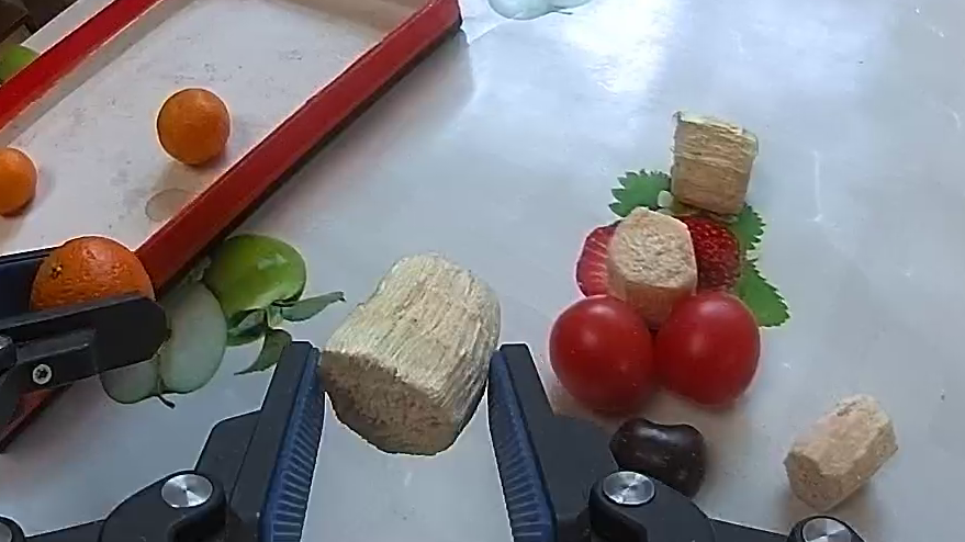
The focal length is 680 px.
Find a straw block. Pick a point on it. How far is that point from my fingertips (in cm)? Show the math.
Where the fingertips would meet: pixel (406, 374), depth ≈ 12.9 cm
Straw block: pixel (412, 352), depth ≈ 11.5 cm
Forward = object depth - fingertip depth = 11.5 - 12.9 = -1.4 cm
Right of the fingertips ≈ 0.1 cm
Down from the fingertips ≈ -0.8 cm
Straight-line distance = √(forward² + right² + down²) = √((-1.4)² + 0.1² + (-0.8)²) = 1.6 cm
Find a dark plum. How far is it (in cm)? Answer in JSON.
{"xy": [659, 451], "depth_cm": 15.7}
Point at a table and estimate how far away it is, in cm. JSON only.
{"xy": [769, 4], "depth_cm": 30.0}
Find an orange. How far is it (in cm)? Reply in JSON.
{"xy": [90, 271], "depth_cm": 16.6}
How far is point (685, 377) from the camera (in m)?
0.174
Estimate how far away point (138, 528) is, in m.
0.067
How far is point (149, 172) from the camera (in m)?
0.314
